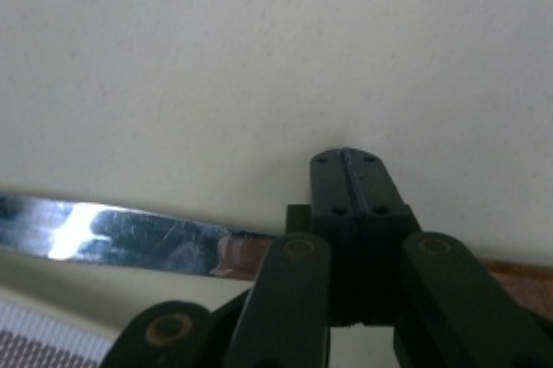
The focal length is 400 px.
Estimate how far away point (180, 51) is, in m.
0.111
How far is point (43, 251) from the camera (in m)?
0.114
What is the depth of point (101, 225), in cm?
11.4
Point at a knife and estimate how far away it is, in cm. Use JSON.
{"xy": [104, 235], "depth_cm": 11.5}
